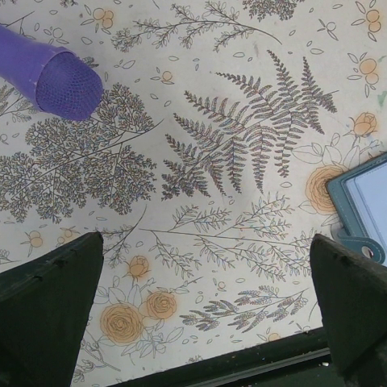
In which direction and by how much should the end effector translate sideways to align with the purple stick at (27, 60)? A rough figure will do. left by 12 cm
